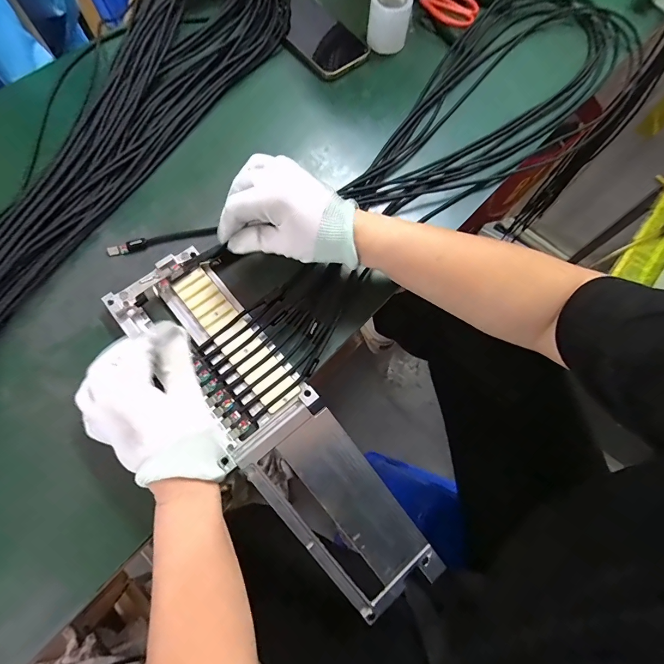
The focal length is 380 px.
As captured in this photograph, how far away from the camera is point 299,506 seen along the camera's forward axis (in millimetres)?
330

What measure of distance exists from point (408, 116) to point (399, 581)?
0.51 metres

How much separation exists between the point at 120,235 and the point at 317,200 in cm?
22.5

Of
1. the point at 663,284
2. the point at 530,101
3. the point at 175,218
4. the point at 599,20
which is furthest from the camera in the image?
the point at 530,101

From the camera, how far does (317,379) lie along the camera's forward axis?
3.957 ft

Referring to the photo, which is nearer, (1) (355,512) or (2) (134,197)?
(1) (355,512)

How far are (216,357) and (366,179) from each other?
0.25 metres

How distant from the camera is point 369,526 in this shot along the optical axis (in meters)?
0.35

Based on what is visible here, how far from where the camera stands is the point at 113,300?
0.36 metres

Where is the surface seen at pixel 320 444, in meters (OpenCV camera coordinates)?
(-0.010, 0.100, 0.334)

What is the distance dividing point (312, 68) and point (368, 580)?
0.58m

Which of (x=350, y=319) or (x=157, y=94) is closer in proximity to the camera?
(x=350, y=319)

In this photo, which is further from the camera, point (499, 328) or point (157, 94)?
point (157, 94)

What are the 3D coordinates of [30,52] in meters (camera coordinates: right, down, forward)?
(-0.384, -0.356, 0.480)

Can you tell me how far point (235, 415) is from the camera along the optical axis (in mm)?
330

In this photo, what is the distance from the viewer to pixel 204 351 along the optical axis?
35.2 centimetres

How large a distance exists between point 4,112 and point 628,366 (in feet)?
2.57

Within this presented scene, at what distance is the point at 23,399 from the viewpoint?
13.05 inches

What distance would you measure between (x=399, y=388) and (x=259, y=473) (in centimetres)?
86.7

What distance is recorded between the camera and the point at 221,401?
1.106 feet

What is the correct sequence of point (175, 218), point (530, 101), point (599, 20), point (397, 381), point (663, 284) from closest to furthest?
point (175, 218), point (599, 20), point (663, 284), point (530, 101), point (397, 381)

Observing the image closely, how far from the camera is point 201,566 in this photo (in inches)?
10.22

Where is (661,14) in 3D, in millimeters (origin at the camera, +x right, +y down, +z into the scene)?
(473, -455, 541)
